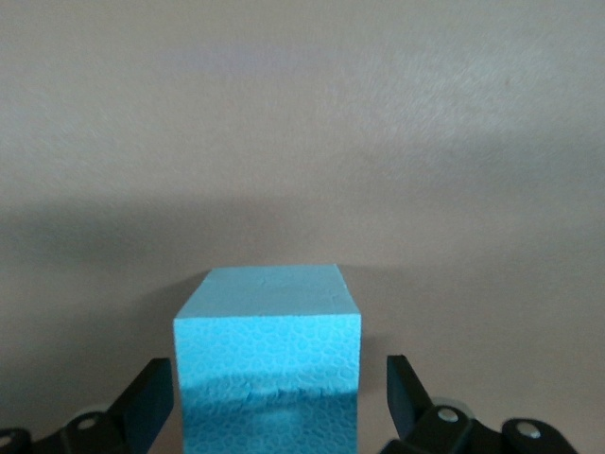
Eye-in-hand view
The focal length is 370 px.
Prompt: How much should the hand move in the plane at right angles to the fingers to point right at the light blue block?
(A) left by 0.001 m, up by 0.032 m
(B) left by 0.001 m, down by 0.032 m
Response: A

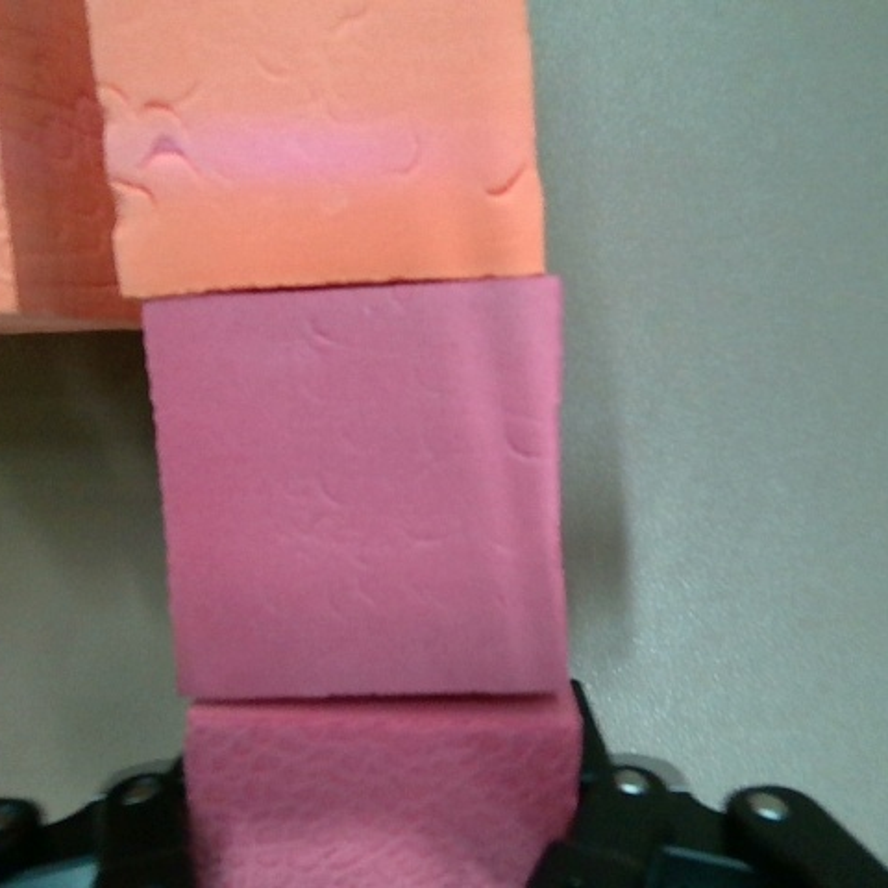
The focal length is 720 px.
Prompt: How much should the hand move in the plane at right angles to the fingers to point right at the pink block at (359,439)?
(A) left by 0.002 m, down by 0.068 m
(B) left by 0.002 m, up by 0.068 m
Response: B

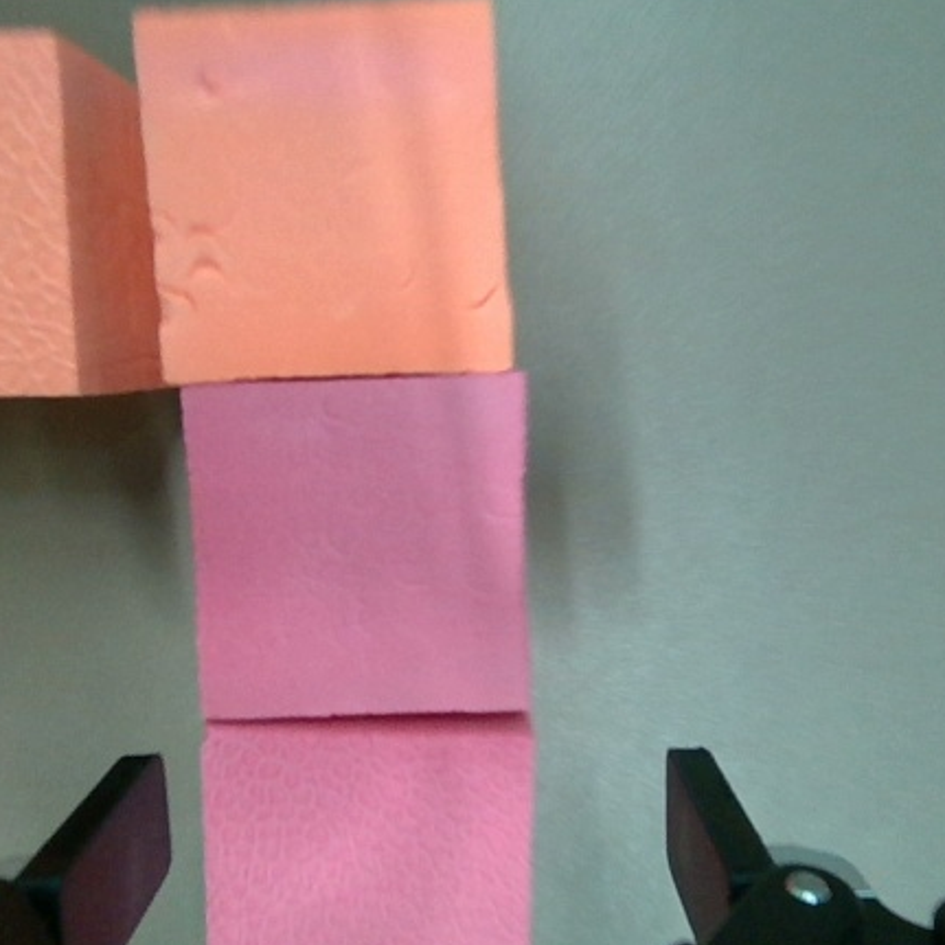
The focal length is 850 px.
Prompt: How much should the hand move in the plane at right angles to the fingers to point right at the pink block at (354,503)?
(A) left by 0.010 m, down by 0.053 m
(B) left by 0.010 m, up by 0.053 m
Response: B

